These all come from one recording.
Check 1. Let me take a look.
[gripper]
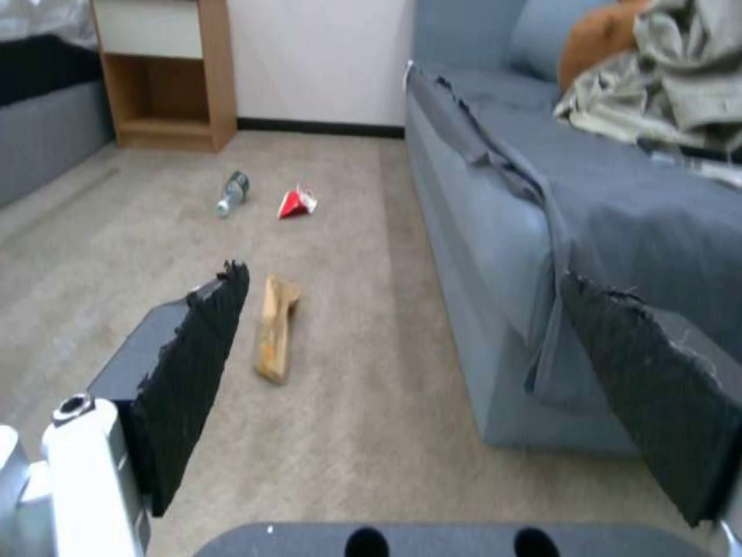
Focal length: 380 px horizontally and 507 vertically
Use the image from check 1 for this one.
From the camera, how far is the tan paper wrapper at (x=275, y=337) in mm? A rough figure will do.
About 652 mm

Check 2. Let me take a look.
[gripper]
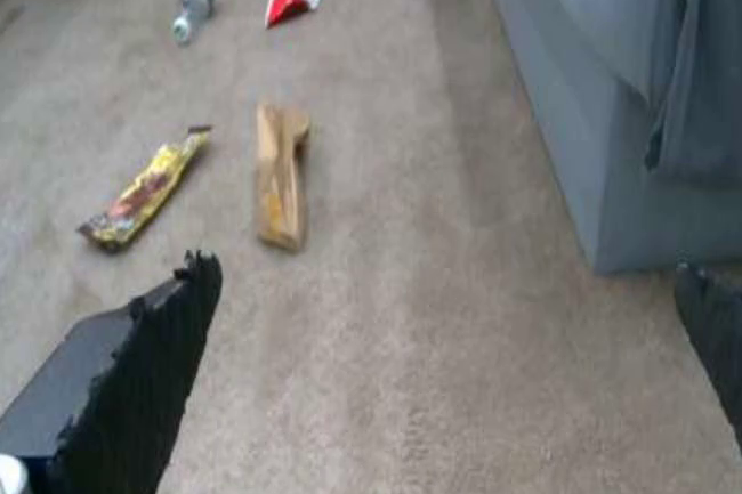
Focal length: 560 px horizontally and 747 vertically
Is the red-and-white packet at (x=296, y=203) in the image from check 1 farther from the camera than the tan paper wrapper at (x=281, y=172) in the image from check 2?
Yes

